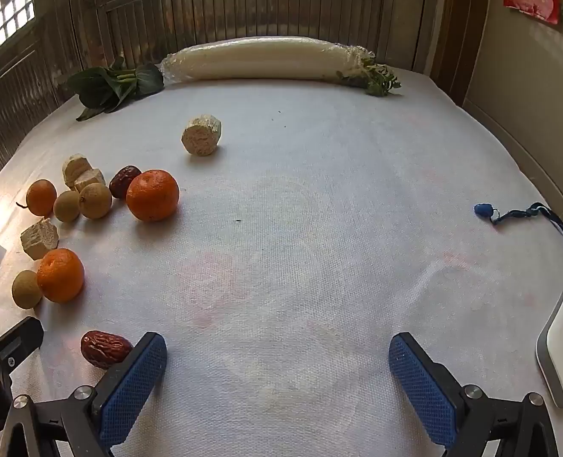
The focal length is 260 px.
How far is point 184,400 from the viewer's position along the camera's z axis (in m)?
0.087

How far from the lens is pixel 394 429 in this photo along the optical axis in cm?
7.9

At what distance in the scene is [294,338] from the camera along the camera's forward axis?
4.27 inches

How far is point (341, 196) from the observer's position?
170 millimetres

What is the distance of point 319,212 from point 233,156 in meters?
0.086

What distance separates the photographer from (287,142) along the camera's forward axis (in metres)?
0.214

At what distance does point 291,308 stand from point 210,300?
0.128 feet

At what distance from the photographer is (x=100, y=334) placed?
0.089 meters

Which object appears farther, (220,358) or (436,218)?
(436,218)

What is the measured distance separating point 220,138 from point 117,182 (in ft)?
0.319

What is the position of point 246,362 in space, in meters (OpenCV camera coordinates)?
(-0.015, 0.057, 0.100)

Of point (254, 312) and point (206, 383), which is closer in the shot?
point (206, 383)

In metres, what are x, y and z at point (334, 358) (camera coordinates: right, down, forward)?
(0.023, 0.055, 0.102)

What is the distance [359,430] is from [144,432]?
92 millimetres

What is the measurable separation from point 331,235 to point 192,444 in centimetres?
12.7

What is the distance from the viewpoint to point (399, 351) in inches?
3.66

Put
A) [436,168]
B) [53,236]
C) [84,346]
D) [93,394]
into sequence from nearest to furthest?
[93,394], [84,346], [53,236], [436,168]

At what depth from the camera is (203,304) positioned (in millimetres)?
118

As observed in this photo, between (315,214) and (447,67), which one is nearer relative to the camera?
(315,214)

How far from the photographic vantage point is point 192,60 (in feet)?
1.044

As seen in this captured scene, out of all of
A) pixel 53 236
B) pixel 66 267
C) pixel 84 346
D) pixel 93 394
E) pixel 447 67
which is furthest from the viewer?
pixel 447 67

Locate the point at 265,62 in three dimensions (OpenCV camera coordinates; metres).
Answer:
(-0.021, -0.236, 0.318)

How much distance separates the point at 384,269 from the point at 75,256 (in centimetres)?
17.4
